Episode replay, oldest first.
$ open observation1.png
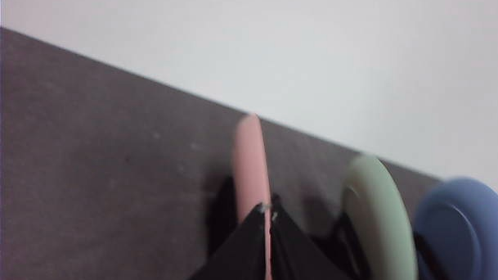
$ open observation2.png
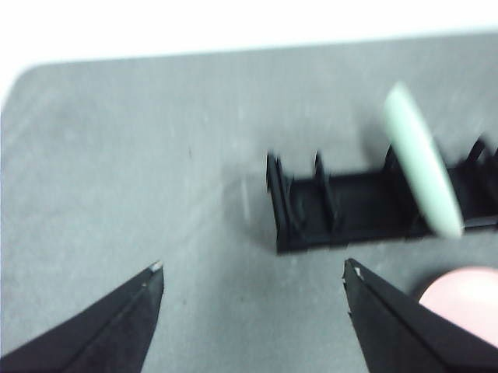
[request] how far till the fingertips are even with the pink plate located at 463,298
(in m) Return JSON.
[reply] {"value_m": 0.259}
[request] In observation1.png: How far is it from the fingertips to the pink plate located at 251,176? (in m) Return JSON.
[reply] {"value_m": 0.211}
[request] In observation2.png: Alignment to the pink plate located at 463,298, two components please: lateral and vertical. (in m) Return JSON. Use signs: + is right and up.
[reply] {"right_m": 0.257, "up_m": -0.213}
